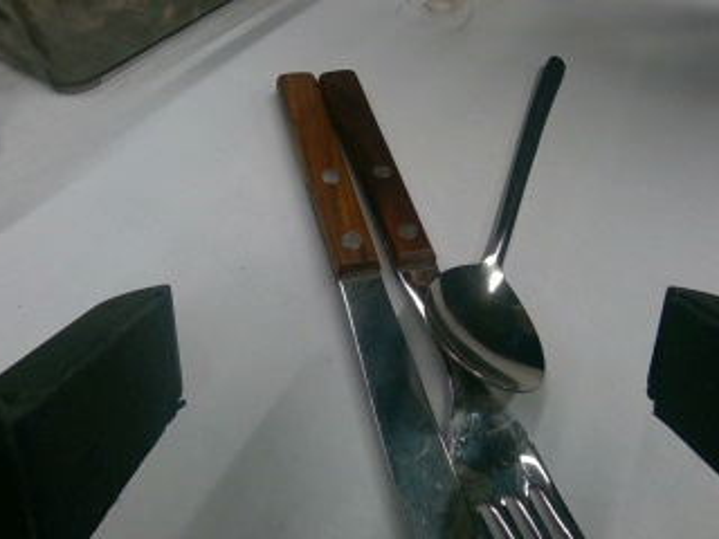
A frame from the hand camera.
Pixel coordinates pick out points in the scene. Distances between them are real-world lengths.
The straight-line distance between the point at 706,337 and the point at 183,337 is 11.7 centimeters.
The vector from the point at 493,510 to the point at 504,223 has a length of 9.3 centimeters.
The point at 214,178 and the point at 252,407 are 8.4 centimeters apart.
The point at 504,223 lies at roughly 16.6 centimeters from the camera.
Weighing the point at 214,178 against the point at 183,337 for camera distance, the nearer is the point at 183,337.
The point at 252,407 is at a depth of 12.3 centimeters.
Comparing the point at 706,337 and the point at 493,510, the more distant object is the point at 493,510.
